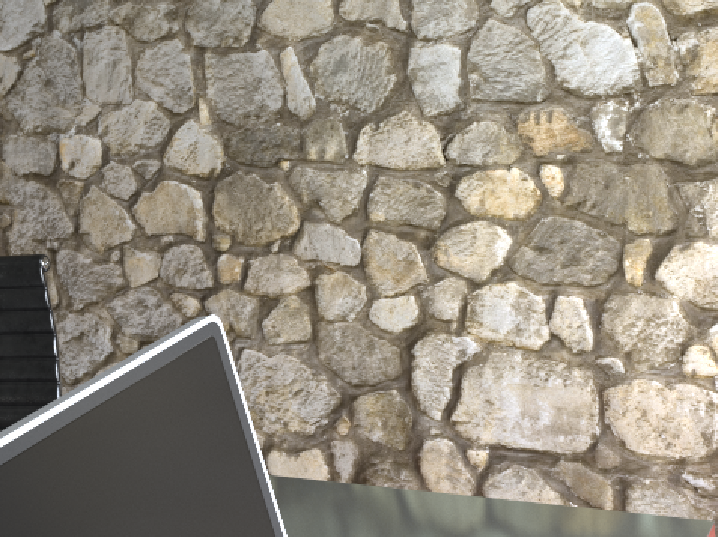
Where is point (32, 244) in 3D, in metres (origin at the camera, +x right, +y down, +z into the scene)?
(-0.86, -0.06, 3.48)

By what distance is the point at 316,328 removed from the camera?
3.16 meters

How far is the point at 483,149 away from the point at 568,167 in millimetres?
179

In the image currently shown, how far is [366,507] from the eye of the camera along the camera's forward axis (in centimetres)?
216

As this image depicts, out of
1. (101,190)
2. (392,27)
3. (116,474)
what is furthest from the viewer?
(101,190)

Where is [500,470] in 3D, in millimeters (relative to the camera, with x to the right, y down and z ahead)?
(309, 443, 3057)

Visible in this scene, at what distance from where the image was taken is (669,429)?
286 centimetres

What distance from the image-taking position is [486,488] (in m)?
3.08

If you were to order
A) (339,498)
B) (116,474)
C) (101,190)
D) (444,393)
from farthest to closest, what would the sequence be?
(101,190) → (444,393) → (339,498) → (116,474)

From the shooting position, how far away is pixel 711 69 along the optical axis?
8.55 ft

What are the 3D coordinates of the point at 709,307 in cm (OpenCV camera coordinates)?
(69, 7, 274)

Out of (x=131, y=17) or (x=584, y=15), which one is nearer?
(x=584, y=15)

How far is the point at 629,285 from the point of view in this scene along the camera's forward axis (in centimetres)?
279

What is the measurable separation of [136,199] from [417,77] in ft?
2.75

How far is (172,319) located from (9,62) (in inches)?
30.9

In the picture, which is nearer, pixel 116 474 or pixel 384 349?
pixel 116 474

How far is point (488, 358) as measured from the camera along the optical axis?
2981mm

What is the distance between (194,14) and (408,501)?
1393 mm

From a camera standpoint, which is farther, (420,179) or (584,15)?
(420,179)

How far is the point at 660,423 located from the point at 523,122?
0.68m

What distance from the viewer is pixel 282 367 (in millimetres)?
3230

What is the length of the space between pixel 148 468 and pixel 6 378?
1.61m

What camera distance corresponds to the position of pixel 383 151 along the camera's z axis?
116 inches
